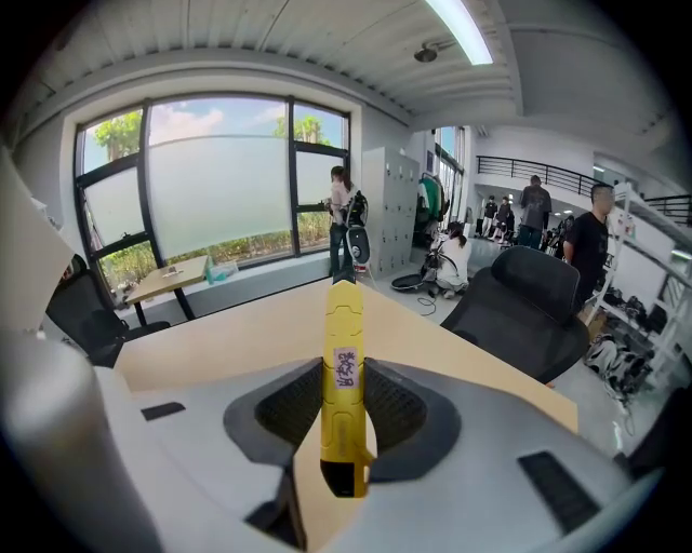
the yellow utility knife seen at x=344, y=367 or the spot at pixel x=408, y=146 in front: the yellow utility knife seen at x=344, y=367
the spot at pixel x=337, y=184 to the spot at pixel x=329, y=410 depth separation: 1720 mm
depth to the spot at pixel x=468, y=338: 554 mm
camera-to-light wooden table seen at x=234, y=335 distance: 452 mm
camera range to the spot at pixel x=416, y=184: 2297 mm
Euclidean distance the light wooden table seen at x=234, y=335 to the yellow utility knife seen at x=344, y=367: 509 mm
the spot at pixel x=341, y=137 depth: 2061 mm
